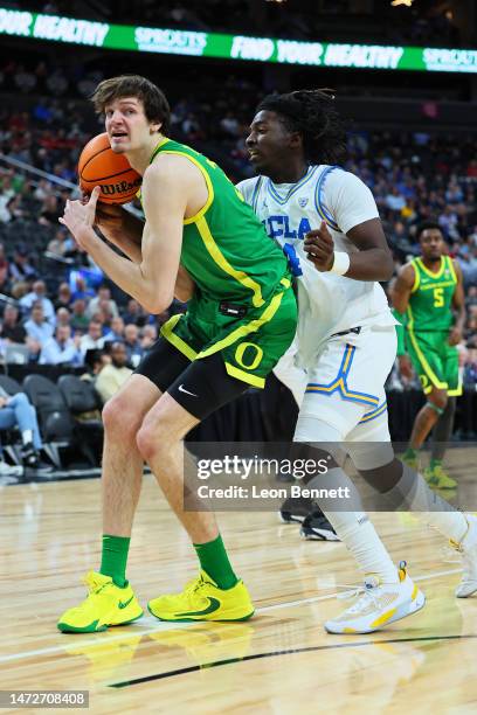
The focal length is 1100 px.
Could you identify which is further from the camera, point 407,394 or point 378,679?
point 407,394

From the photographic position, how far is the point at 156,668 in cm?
326

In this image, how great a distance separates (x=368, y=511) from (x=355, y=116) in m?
21.6

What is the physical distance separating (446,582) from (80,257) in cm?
1137

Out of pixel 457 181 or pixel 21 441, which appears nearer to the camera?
pixel 21 441

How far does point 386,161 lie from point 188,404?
2341 cm

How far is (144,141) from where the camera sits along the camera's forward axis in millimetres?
3861

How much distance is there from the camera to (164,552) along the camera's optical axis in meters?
5.82

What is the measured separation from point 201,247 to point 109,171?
442 mm

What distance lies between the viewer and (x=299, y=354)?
4.30 metres

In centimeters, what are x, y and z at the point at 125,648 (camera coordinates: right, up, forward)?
(-36, -94, 353)

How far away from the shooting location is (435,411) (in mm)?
8859

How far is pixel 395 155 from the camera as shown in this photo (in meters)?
27.0

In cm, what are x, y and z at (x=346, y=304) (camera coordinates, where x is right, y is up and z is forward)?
(41, 20, 417)

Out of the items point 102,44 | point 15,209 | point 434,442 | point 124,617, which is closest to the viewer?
point 124,617

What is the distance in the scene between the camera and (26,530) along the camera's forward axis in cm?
666

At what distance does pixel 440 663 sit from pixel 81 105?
2101cm

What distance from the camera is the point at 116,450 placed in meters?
3.95

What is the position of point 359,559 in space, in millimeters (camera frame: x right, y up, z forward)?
(427, -711, 3881)

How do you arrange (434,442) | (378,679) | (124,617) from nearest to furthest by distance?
1. (378,679)
2. (124,617)
3. (434,442)

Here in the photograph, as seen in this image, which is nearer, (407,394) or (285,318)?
(285,318)

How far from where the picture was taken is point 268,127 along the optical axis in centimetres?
433

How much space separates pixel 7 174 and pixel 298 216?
13.6 metres
